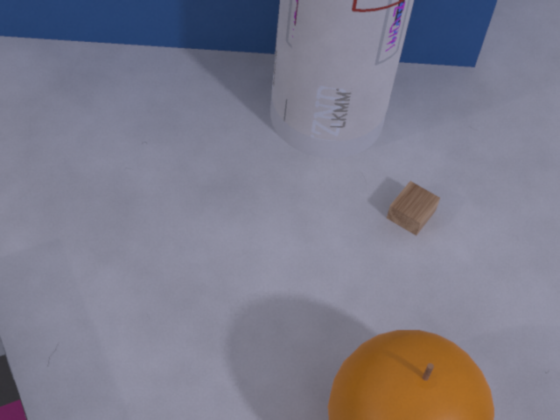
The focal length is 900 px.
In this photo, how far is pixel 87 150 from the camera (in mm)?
498

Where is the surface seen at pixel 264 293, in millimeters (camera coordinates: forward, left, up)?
(451, 8, -42)

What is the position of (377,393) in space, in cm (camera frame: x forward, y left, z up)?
(35.8, -3.9, -7.3)

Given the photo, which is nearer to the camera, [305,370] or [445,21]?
[305,370]

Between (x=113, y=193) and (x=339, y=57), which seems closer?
(x=339, y=57)

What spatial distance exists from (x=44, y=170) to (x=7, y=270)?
6.5 cm

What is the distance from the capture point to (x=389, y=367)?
362 millimetres

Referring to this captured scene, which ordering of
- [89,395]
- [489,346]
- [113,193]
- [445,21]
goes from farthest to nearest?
1. [445,21]
2. [113,193]
3. [489,346]
4. [89,395]

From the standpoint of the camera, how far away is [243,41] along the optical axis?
546 mm

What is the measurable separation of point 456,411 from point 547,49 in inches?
11.94

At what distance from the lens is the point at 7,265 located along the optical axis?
45.0cm

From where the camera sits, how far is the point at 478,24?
532mm

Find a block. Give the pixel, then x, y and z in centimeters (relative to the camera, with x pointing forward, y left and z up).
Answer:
[413, 207], at (47.6, -7.0, 0.1)

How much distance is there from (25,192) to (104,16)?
12.3 centimetres

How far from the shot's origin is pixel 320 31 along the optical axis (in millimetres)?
436

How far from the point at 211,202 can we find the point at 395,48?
0.413ft

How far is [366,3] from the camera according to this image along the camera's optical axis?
16.46 inches

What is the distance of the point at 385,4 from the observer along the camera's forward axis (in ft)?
1.387
